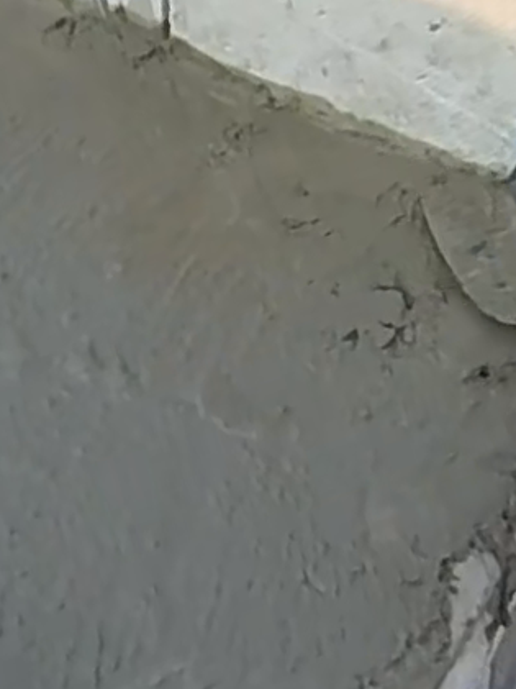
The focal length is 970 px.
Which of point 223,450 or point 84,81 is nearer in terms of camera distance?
point 223,450

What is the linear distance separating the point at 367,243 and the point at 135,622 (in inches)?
9.42

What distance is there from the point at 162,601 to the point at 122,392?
104 mm

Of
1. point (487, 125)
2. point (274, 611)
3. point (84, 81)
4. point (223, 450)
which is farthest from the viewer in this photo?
point (84, 81)

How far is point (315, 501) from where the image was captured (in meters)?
0.447

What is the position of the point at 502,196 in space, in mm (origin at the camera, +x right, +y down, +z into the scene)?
(136, -83, 535)

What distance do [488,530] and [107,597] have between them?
174 millimetres

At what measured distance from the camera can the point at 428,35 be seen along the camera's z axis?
51.1 centimetres

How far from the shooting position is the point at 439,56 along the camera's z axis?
51.6cm

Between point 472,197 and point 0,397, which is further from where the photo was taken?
point 472,197

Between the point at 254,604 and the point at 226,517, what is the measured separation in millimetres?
41

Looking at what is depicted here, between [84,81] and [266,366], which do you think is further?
[84,81]

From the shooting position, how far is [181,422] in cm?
46.6

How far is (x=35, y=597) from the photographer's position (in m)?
0.416

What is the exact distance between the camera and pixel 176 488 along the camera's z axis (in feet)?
1.468

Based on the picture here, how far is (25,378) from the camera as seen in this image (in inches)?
18.75

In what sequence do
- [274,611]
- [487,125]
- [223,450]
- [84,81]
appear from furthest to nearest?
[84,81] > [487,125] > [223,450] > [274,611]

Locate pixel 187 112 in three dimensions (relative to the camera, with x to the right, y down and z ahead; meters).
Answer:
(-0.044, -0.145, 0.597)

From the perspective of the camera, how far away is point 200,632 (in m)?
0.411

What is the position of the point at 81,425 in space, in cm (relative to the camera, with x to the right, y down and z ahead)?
(-8.4, 3.8, 46.4)

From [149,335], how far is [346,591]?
160mm

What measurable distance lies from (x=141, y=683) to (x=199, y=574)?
0.049 meters

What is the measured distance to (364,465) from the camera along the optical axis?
0.458 m
